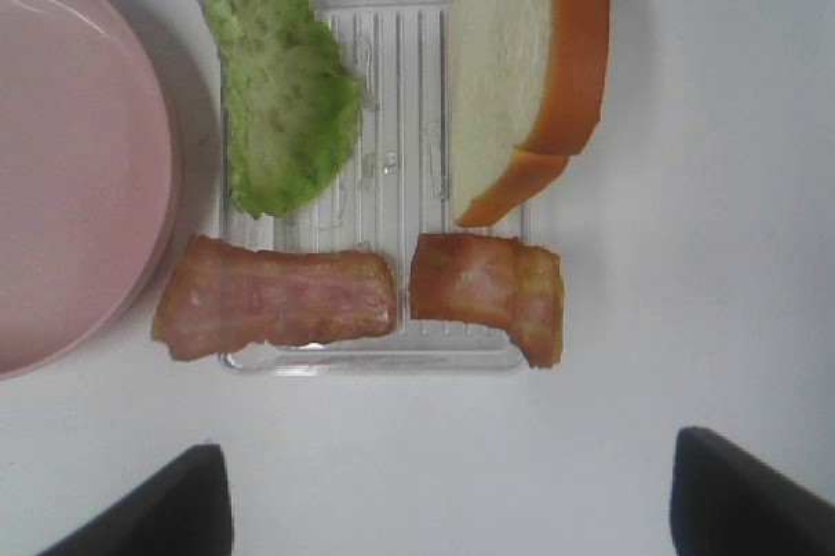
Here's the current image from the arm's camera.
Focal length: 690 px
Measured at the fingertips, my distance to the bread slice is 147 millimetres.
